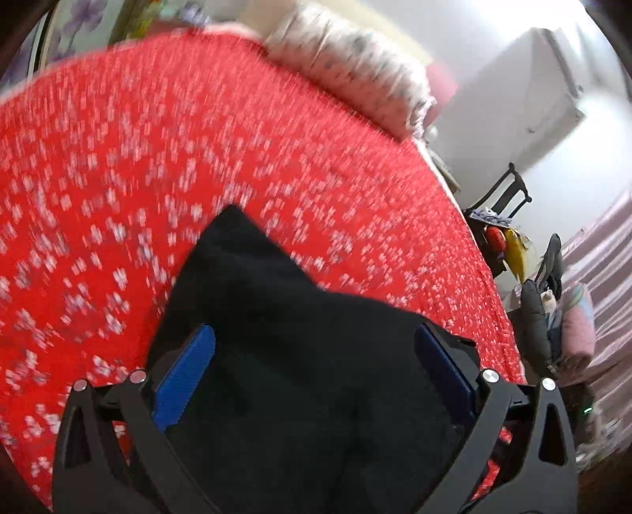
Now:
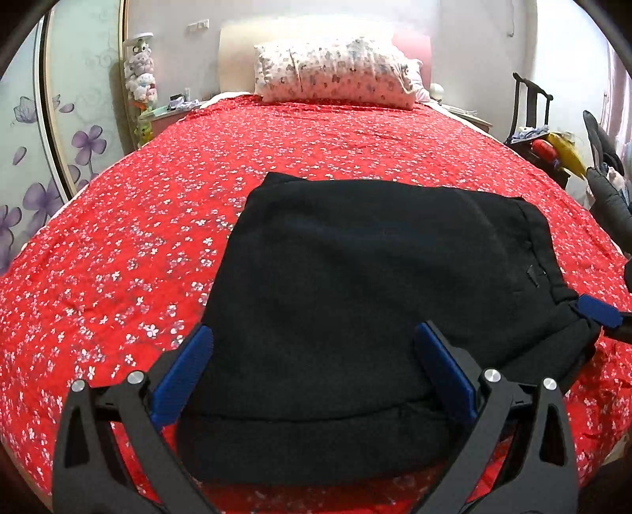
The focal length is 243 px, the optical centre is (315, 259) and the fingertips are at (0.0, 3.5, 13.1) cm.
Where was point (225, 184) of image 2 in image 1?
[170, 168]
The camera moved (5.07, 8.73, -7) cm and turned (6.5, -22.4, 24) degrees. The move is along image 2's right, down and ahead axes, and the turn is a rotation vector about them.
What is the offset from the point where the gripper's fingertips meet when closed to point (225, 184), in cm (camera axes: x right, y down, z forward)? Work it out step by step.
Match in image 1: (170, 168)
Lens distortion: noticeable, but triangulation still works here
Without the rotation = (170, 168) rotated by (-6.5, 22.4, -24) degrees = (264, 246)
Parallax in y = 246 − 184 = 62 px
Pixels from centre = 246 − 259 = -13 px
Depth = (focal length × move down − pixels from centre × move ahead) / parallax = (243 × 8.73 − (-13) × (-7)) / 62 = (2121.39 − 91) / 62 = 2030.39 / 62 = 32.7 cm
Right of the camera ≈ -13.1 cm
Down from the camera ≈ -10.9 cm
From the fingertips = (right, down, depth) − fingertips = (-13.1, -10.9, 32.7) − (0.0, 3.5, 13.1) = (-13.1, -14.4, 19.6) cm
Between the fingers? no
